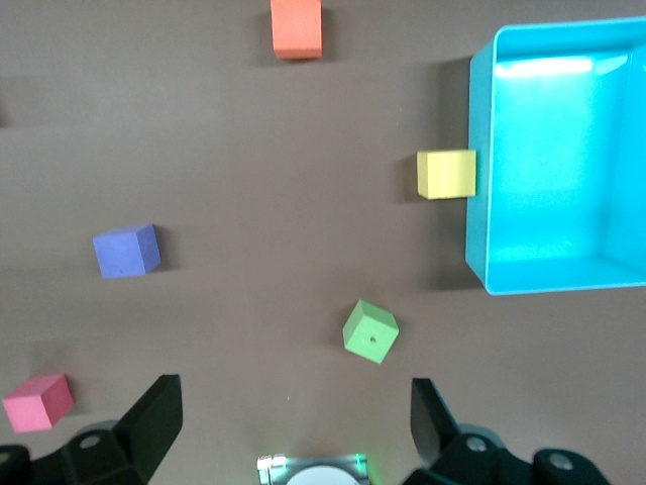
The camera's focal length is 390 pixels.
| the resting block near [370, 330] offset from gripper (L/R) | Right: 0.081 m |
| the resting block near [370, 330] ahead of fingertips along the tool axis | 0.398 m |
